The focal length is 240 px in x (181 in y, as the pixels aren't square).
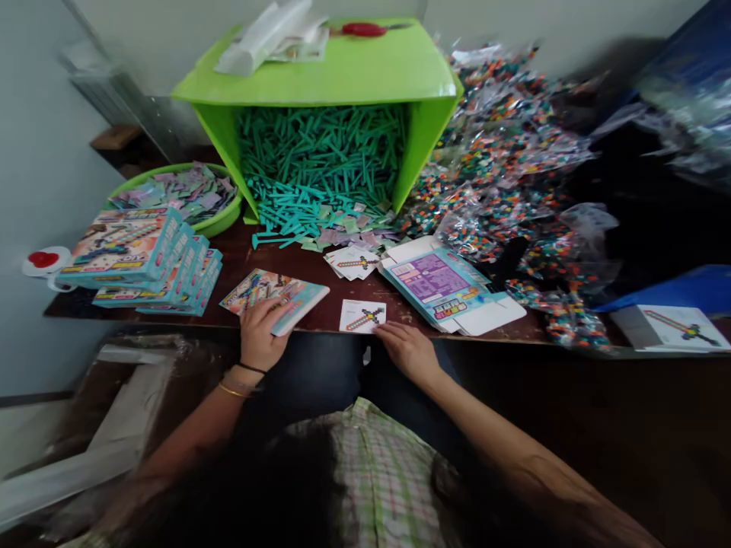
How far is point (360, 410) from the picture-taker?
0.433m

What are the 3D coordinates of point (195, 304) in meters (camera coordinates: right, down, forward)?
(-0.350, 0.086, 0.427)

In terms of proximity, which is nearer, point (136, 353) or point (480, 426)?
point (480, 426)

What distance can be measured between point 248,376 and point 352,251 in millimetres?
410

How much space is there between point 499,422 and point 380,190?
69.0 cm

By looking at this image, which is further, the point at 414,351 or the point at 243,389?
the point at 414,351

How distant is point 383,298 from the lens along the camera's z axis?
542 mm

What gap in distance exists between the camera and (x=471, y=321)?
50.3 centimetres

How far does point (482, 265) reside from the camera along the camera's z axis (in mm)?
567

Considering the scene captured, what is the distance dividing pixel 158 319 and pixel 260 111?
743 mm

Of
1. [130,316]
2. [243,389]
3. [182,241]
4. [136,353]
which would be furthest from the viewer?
[136,353]

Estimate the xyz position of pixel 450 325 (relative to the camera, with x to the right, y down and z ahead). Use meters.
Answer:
(0.154, 0.130, 0.494)

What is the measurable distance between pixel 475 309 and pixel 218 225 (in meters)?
0.610

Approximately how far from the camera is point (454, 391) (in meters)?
0.404

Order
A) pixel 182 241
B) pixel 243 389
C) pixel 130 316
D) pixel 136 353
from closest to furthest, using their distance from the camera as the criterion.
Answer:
pixel 243 389
pixel 182 241
pixel 130 316
pixel 136 353

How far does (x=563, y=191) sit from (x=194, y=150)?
1.118 meters

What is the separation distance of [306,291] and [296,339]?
0.503 feet

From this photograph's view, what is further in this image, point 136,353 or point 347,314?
point 136,353

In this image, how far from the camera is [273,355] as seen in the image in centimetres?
33.4

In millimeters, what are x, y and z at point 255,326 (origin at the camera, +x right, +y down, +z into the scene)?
(-164, 105, 329)

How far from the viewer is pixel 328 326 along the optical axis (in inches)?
19.12

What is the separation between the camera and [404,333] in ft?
1.450

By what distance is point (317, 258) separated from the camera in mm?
580
